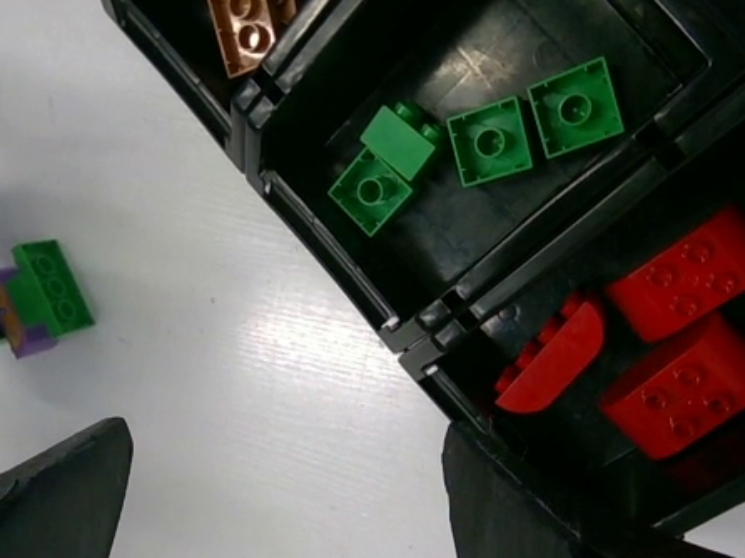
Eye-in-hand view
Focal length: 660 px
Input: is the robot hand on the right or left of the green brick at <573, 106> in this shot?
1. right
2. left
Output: 2
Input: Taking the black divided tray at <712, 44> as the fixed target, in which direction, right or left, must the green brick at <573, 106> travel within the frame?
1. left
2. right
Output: 2
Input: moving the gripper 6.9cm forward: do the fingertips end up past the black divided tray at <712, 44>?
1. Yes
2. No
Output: 2
